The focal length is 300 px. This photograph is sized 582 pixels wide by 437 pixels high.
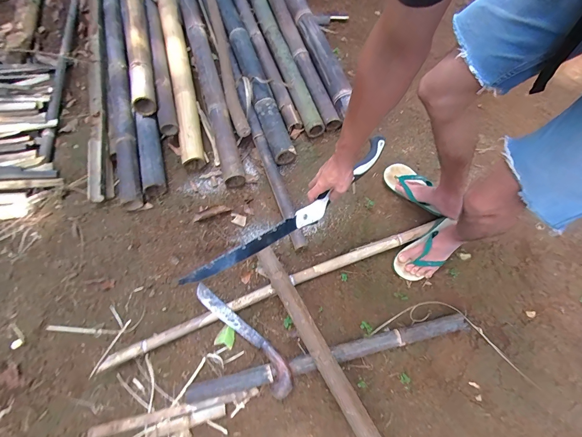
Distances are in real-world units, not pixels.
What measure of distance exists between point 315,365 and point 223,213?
55.7cm

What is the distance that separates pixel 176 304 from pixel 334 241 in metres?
0.53

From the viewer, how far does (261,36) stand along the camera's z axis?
1.31 m

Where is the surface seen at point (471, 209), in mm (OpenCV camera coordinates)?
(345, -17, 582)

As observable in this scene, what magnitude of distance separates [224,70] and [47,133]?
2.377 feet

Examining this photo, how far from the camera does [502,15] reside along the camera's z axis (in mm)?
528

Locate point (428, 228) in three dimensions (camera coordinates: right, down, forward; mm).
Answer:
(458, 34, 1014)

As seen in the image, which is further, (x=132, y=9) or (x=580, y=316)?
(x=132, y=9)

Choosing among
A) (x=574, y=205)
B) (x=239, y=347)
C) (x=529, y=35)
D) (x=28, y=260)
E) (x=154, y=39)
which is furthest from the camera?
(x=154, y=39)

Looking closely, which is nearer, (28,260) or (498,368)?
(498,368)

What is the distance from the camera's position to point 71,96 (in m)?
1.29

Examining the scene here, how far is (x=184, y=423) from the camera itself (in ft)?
2.59

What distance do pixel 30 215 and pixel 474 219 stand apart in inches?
53.46

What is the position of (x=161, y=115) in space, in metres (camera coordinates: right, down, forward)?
(-0.483, -0.385, 1.138)

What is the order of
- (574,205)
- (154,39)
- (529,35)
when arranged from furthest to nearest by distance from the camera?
(154,39), (529,35), (574,205)

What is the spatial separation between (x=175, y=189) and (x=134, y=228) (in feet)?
0.62

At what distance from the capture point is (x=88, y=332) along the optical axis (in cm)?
89.7

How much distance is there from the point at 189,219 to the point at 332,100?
2.286 ft

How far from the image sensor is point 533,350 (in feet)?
2.91

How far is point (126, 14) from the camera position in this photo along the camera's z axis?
4.210ft

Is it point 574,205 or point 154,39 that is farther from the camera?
point 154,39

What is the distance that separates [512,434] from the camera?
794 mm

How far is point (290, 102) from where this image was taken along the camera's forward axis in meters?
1.16
